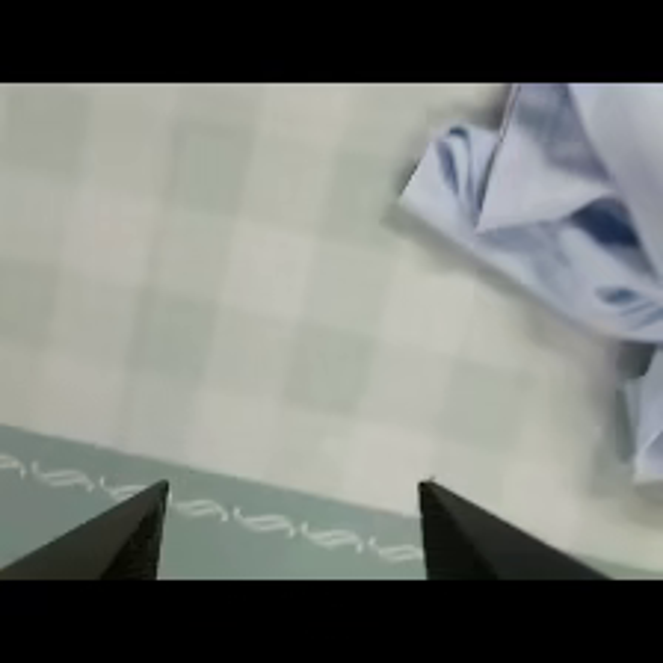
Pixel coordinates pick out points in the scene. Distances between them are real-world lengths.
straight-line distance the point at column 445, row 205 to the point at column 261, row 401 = 0.129 m.
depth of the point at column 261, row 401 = 0.335 m.
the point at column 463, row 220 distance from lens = 0.323 m.
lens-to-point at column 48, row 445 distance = 0.342 m.
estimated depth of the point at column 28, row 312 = 0.338 m.
